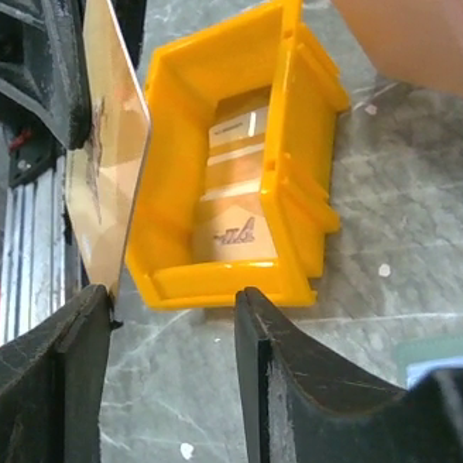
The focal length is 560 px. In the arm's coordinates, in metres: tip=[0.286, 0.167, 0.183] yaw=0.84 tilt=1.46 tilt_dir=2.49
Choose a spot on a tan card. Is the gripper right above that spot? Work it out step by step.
Tan card: pixel (102, 170)
Where the gripper would land: (181, 293)
Gap right in the picture ≈ 0.005 m, after correcting for the viewing angle (in raw pixels, the point is left of the landing spot)
Gap up in the picture ≈ 0.017 m
Picture right, in the arm's axes = (cos(yaw), sin(yaw)) = (cos(0.84), sin(0.84)) = (0.667, 0.745)
Picture up, in the arm's axes = (-sin(yaw), cos(yaw)) = (-0.745, 0.667)
Move = gap right × picture right + gap up × picture up = 0.005 × (0.667, 0.745) + 0.017 × (-0.745, 0.667) = (-0.009, 0.015) m
Goal = tip + move = (0.286, 0.167) + (-0.009, 0.015) = (0.277, 0.182) m
Distance to move = √((-0.009)² + 0.015²) = 0.017 m
Lined up (within 0.02 m)? 0.017 < 0.02, so yes
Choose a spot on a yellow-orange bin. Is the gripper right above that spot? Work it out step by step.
Yellow-orange bin: pixel (246, 96)
Where the gripper would land: (181, 293)
Gap right in the picture ≈ -0.063 m, after correcting for the viewing angle (in raw pixels, the point is right of the landing spot)
Gap up in the picture ≈ 0.232 m
Picture right, in the arm's axes = (cos(yaw), sin(yaw)) = (cos(0.84), sin(0.84)) = (0.667, 0.745)
Picture up, in the arm's axes = (-sin(yaw), cos(yaw)) = (-0.745, 0.667)
Move = gap right × picture right + gap up × picture up = -0.063 × (0.667, 0.745) + 0.232 × (-0.745, 0.667) = (-0.215, 0.108) m
Goal = tip + move = (0.286, 0.167) + (-0.215, 0.108) = (0.071, 0.275) m
Distance to move = √((-0.215)² + 0.108²) = 0.241 m
Lined up (within 0.02 m)? 0.241 ≥ 0.02, so no
